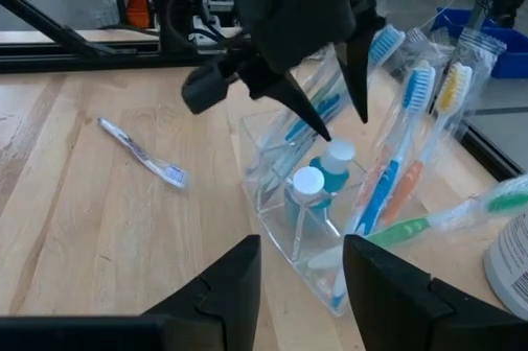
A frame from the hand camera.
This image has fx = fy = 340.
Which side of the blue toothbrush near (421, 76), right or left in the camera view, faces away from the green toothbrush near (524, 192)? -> left
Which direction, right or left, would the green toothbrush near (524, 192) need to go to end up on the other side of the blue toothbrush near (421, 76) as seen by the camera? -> left
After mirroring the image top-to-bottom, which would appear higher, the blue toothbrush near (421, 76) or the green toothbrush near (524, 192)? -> the green toothbrush
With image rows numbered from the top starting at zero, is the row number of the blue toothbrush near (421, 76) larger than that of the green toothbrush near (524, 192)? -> no
